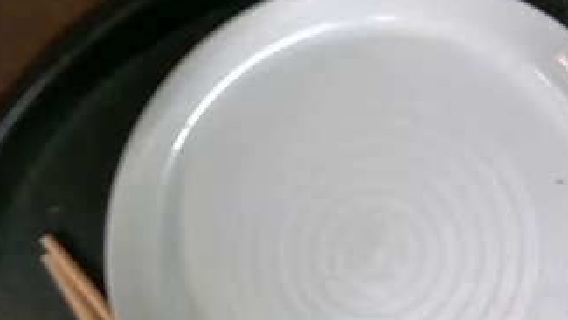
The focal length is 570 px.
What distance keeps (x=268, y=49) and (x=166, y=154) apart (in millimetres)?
51

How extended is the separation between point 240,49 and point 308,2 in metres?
0.027

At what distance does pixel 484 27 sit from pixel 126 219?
137mm

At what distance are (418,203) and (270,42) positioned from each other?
0.255ft

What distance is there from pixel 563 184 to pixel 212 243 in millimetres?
126

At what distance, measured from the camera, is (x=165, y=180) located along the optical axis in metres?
0.201

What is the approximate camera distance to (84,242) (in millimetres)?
213

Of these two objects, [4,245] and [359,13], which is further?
[4,245]

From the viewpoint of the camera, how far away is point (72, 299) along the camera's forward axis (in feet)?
0.689

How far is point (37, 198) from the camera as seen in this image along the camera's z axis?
213mm

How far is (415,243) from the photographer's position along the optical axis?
20.6cm

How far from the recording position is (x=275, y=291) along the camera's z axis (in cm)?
20.8

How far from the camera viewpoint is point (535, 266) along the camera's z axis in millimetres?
204

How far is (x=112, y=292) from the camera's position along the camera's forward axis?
0.192 metres

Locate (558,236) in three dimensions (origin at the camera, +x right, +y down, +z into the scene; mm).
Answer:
(97, 27, 202)

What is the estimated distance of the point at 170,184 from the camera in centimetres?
20.3

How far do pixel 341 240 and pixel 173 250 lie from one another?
62mm

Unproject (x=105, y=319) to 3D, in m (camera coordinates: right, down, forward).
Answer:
(-0.068, 0.060, 0.209)

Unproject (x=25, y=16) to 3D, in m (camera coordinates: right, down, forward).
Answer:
(-0.100, -0.055, 0.218)

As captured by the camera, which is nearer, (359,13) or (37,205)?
(359,13)
